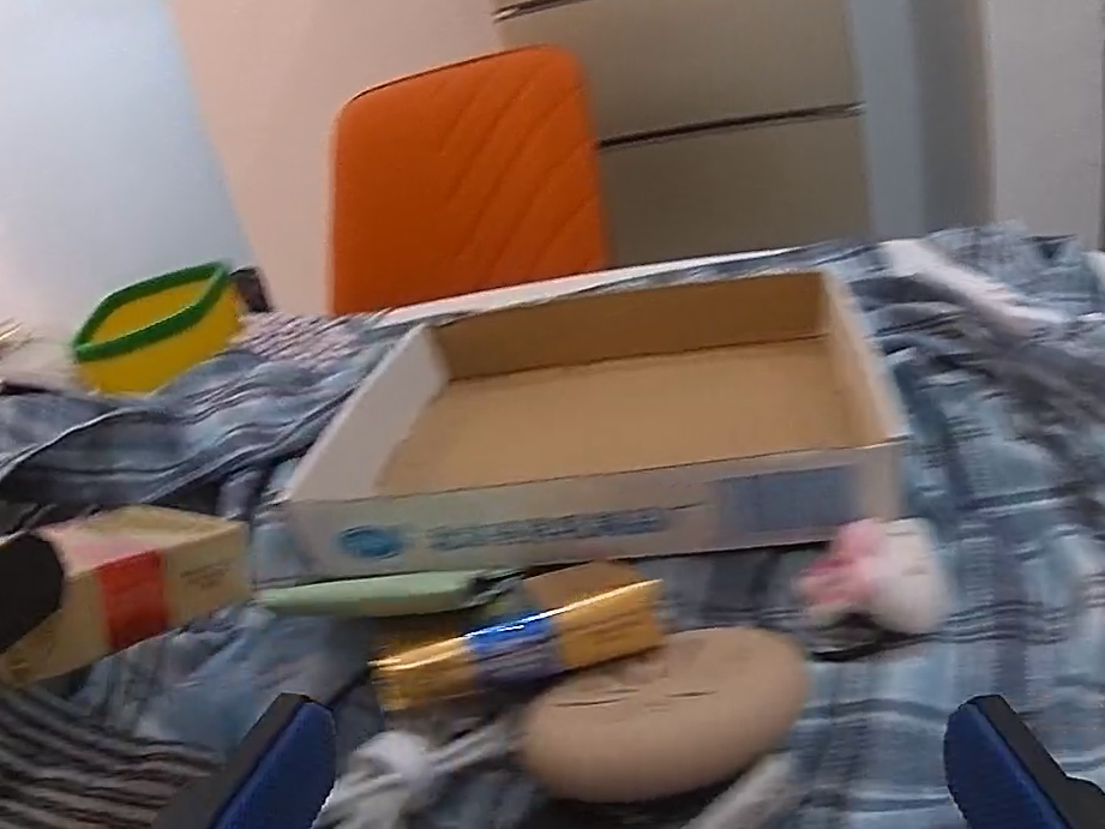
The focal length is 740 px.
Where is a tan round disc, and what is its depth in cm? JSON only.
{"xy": [690, 714], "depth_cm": 17.2}
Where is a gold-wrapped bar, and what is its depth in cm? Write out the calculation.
Position in the image: (596, 611)
Endpoints: (374, 676), (660, 593)
Size in the image = sqrt((660 - 374)**2 + (676 - 593)**2) = 298 px
Physical size ~ 8.8 cm
Distance = focal length * physical size / size in the image = 740 * 8.8 / 298 = 21.9 cm
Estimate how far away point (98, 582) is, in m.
0.148
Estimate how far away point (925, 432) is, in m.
0.309
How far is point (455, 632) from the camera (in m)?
0.208
